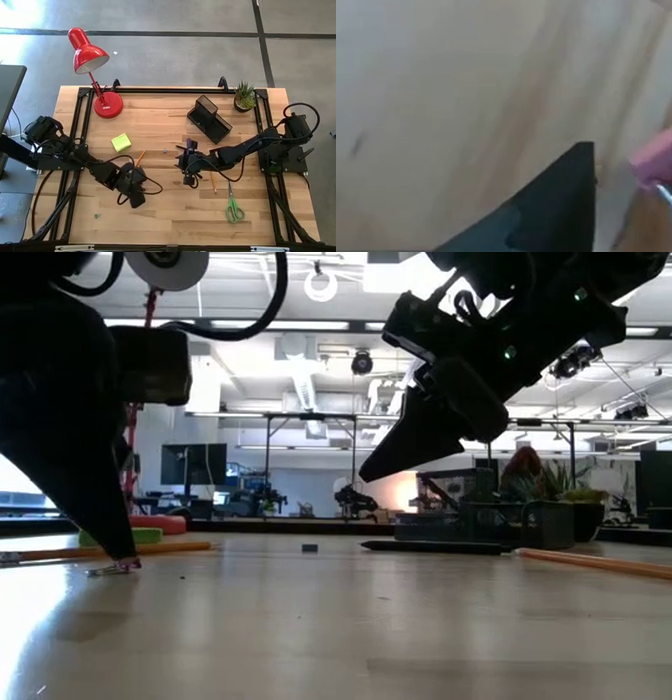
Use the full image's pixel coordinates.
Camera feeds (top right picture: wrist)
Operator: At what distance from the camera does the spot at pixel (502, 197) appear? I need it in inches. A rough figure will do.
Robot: I'd say 4 in.
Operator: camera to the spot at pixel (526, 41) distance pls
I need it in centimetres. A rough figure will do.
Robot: Depth: 11 cm.
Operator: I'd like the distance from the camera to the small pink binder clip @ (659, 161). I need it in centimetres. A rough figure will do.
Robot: Close to 11 cm.
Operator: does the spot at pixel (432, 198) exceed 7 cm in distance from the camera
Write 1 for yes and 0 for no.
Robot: 1
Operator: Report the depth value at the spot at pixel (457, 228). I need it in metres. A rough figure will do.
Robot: Around 0.11 m.
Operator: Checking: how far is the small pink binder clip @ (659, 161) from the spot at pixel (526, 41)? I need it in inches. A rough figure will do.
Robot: About 2 in, straight-line.
